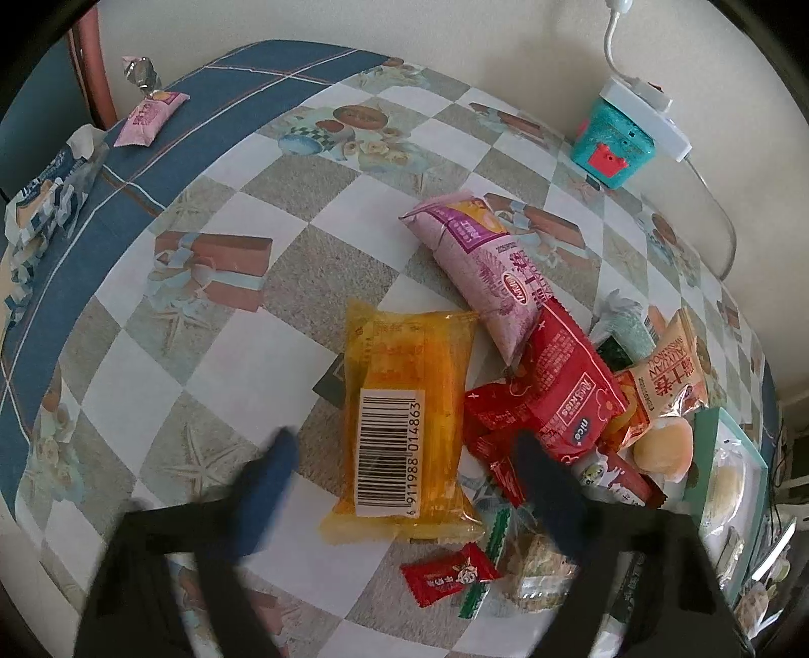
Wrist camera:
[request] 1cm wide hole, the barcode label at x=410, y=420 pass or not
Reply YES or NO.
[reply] NO
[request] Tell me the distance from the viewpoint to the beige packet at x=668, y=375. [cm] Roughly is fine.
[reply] 13
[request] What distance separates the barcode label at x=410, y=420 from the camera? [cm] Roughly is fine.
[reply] 11
